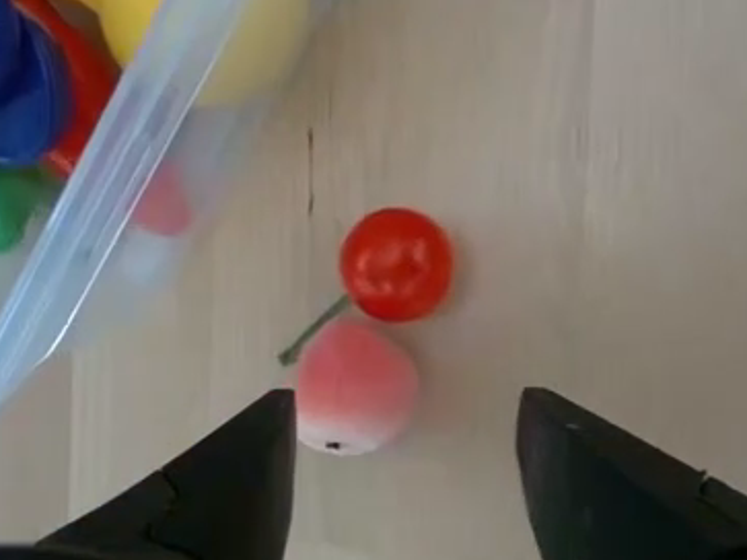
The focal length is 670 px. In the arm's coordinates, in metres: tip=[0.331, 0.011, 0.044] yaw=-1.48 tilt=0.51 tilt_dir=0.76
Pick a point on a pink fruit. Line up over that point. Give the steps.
Pink fruit: pixel (354, 388)
Going straight down, the gripper lands at: (452, 396)
Error right in the image ≈ -0.017 m
Error up in the image ≈ 0.004 m
Image right, in the arm's axes = (cos(yaw), sin(yaw)) = (cos(-1.48), sin(-1.48)) = (0.091, -0.996)
Image up, in the arm's axes = (-sin(yaw), cos(yaw)) = (0.996, 0.091)
Move = error right · image right + error up · image up = -0.017 · (0.091, -0.996) + 0.004 · (0.996, 0.091) = (0.002, 0.017) m
New position = tip + move = (0.331, 0.011) + (0.002, 0.017) = (0.333, 0.028) m
Length of the move = √(0.002² + 0.017²) = 0.017 m
Lined up before the move (within 0.02 m)? 0.017 < 0.02, so yes
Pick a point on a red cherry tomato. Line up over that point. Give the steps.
Red cherry tomato: pixel (398, 266)
Going straight down, the gripper lands at: (452, 396)
Error right in the image ≈ -0.007 m
Error up in the image ≈ 0.030 m
Image right, in the arm's axes = (cos(yaw), sin(yaw)) = (cos(-1.48), sin(-1.48)) = (0.091, -0.996)
Image up, in the arm's axes = (-sin(yaw), cos(yaw)) = (0.996, 0.091)
Move = error right · image right + error up · image up = -0.007 · (0.091, -0.996) + 0.030 · (0.996, 0.091) = (0.029, 0.010) m
New position = tip + move = (0.331, 0.011) + (0.029, 0.010) = (0.360, 0.021) m
Length of the move = √(0.029² + 0.010²) = 0.031 m
Lined up before the move (within 0.02 m)? 0.031 ≥ 0.02, so no
